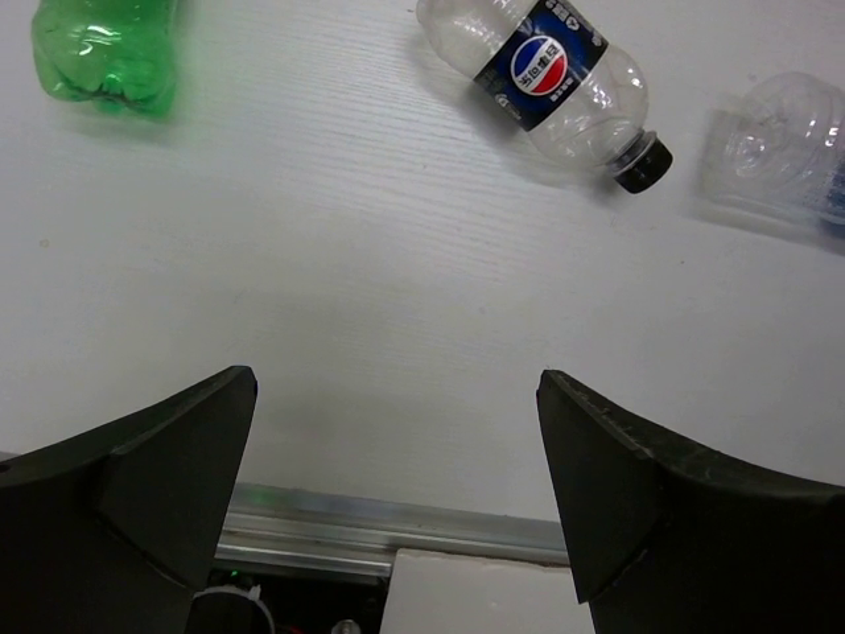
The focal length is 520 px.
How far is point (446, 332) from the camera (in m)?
0.32
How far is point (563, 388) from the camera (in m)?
0.12
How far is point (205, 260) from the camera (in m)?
0.30
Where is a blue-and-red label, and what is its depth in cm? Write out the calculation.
Location: (552, 52)
Edge pixels: (513, 33), (573, 91)
Size in pixels = sqrt((573 - 513)**2 + (91 - 33)**2) = 83 px
True size ~ 4.0 cm
Depth = focal length * true size / size in pixels = 520 * 4.0 / 83 = 25.1 cm
